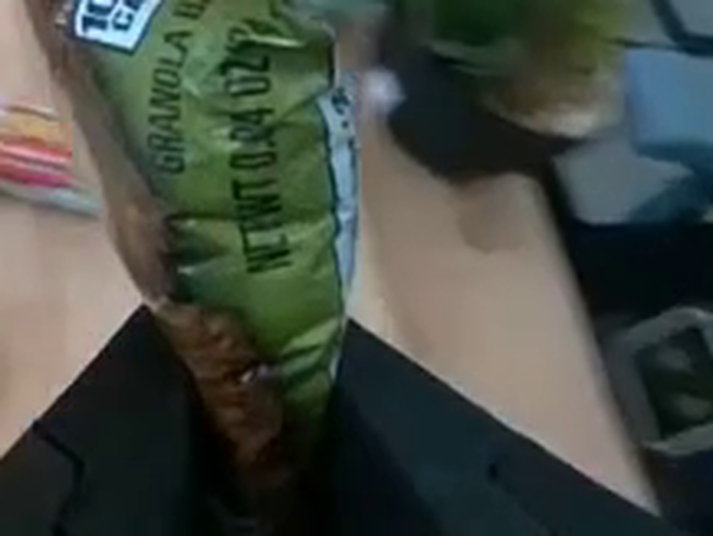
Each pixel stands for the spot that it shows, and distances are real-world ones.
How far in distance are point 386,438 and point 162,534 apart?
0.067ft

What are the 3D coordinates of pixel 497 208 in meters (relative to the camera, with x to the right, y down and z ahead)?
(0.058, -0.026, 0.471)

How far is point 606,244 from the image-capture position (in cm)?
49.6

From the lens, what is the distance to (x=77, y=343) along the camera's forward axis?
331 millimetres

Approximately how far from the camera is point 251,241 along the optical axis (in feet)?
0.275

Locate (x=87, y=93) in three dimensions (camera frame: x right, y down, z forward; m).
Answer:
(-0.022, -0.014, 0.083)

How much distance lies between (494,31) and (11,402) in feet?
0.696

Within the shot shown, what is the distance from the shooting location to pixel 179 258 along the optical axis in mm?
83

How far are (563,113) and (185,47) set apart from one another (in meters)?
0.358

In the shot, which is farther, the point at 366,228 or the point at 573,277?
the point at 573,277

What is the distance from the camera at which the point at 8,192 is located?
33.7cm

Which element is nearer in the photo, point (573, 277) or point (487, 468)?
point (487, 468)

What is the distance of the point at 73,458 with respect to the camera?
70 millimetres

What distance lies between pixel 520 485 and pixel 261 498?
2.7cm

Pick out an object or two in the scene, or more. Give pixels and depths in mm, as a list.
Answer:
- green-and-tan bar (218, 133): 82 mm

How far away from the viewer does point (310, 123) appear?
84 mm

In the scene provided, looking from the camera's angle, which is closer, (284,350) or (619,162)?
(284,350)

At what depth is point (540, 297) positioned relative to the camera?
18.10 inches
